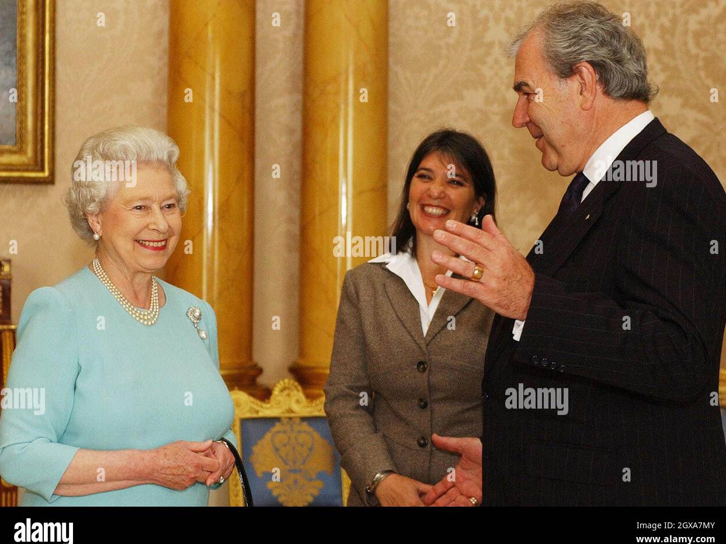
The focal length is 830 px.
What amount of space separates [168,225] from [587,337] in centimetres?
126

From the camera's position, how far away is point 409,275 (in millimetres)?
2961

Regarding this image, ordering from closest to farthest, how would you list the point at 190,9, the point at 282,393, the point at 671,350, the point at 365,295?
the point at 671,350 → the point at 365,295 → the point at 282,393 → the point at 190,9

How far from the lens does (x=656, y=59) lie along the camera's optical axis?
489cm

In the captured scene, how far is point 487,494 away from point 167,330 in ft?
3.33

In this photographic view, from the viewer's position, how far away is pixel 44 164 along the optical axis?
4732 mm

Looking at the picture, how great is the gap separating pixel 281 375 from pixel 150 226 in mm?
2607

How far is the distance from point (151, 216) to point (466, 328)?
1103 millimetres

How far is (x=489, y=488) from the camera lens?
211 centimetres

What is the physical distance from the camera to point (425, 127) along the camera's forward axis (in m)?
4.91

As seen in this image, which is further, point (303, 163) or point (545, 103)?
point (303, 163)

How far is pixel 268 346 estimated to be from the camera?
488 centimetres

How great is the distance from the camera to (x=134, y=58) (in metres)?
4.86

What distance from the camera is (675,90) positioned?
4.86 m

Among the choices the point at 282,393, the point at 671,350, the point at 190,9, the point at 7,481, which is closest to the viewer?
the point at 671,350

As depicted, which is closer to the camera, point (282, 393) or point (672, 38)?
point (282, 393)

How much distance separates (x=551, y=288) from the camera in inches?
68.4

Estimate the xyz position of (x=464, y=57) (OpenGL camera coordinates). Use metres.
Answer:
(0.60, 1.27, -4.92)

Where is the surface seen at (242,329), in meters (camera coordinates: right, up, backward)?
(-0.66, -0.32, -4.55)

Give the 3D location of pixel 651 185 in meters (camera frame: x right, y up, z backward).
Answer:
(0.62, 0.19, -1.79)

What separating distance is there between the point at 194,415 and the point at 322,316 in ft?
7.32

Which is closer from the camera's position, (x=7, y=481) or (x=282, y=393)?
(x=7, y=481)

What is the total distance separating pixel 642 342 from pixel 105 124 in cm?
393
